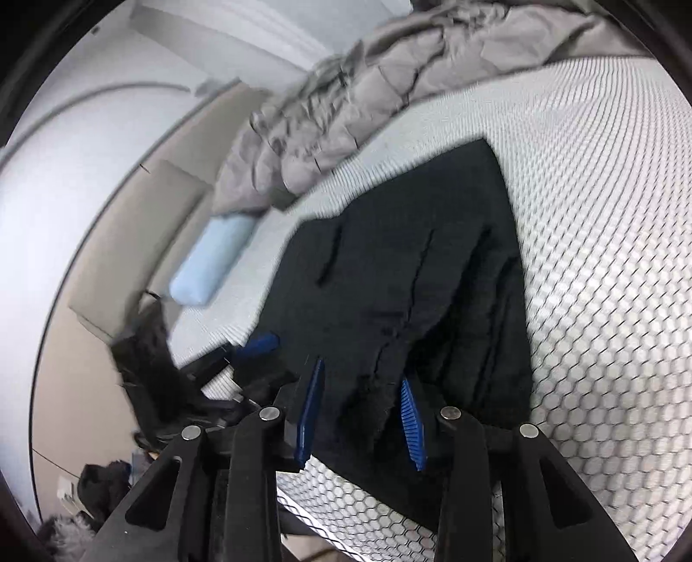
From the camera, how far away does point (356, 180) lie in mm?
452

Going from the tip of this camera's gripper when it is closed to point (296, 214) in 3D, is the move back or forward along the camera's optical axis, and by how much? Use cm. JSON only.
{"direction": "forward", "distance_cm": 46.3}

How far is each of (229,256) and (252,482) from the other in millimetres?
955

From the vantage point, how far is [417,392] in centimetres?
9.0

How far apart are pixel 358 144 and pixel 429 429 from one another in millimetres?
615

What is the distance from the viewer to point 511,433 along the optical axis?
6.5 cm

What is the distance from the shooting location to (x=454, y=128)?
11.78 inches

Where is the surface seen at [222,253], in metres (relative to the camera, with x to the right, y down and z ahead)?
(-0.480, -0.159, 0.870)

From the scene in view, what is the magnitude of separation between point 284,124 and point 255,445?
0.883 metres

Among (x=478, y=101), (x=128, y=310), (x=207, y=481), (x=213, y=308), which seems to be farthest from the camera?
(x=128, y=310)

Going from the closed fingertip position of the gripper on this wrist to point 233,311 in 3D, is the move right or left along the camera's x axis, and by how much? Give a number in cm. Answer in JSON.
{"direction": "left", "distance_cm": 27.4}

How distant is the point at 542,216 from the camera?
14.5 cm

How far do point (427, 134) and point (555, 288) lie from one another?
0.338 meters

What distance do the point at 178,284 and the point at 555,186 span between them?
44.89 inches

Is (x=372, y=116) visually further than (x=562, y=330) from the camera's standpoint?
Yes

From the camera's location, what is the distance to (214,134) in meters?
1.283

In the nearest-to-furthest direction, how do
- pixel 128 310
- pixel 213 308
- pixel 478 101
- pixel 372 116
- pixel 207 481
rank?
pixel 207 481 → pixel 478 101 → pixel 372 116 → pixel 213 308 → pixel 128 310

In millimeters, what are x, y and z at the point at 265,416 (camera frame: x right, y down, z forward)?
(-29, 38, 75)

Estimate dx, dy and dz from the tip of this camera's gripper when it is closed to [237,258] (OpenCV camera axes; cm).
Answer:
(-42.3, -17.7, 75.4)

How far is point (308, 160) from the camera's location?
0.600 metres

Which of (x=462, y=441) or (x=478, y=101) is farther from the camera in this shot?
(x=478, y=101)

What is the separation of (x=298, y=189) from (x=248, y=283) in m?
0.264

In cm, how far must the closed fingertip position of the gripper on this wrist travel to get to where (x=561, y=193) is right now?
18.3

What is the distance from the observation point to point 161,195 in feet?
3.537

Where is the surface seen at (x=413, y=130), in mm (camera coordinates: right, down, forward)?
(100, -291, 393)

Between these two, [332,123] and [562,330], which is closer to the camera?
[562,330]

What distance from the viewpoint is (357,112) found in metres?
0.516
